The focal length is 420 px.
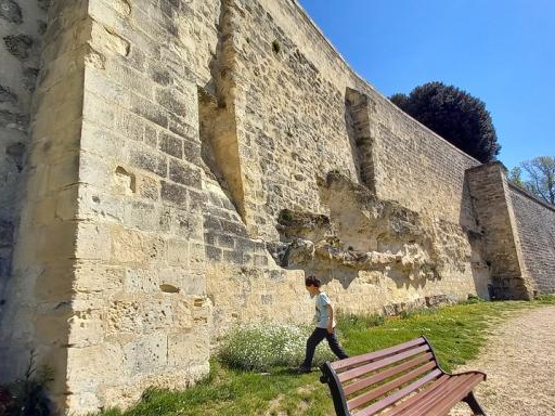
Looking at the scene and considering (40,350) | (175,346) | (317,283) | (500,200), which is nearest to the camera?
(40,350)

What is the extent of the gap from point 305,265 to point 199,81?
321 cm

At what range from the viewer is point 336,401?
93.5 inches

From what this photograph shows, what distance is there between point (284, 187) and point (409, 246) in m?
4.95

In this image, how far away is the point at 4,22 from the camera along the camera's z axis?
355cm

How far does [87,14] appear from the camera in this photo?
3.27m

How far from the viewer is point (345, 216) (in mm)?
8766

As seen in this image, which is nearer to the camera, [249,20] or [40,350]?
[40,350]

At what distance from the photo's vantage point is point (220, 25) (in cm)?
703

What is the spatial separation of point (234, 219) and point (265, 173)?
67.3 inches

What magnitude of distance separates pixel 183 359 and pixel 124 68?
232cm

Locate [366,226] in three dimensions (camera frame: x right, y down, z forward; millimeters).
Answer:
(1960, 413, 9099)

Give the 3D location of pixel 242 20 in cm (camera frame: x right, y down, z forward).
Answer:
(-60, -324, 728)

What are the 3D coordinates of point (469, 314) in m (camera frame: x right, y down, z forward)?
(4.52, 2.50, 9.71)

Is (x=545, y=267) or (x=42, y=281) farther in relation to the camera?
(x=545, y=267)

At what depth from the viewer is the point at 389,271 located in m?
9.44

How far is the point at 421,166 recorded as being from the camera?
1420 centimetres

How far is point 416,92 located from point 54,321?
28.2 meters

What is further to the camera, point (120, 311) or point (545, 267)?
point (545, 267)

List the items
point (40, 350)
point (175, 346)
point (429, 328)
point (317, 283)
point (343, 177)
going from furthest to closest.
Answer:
point (343, 177) → point (429, 328) → point (317, 283) → point (175, 346) → point (40, 350)

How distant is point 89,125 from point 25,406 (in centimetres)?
180

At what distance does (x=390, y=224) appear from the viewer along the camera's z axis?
9.82 m

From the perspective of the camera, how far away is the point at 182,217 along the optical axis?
3489 mm
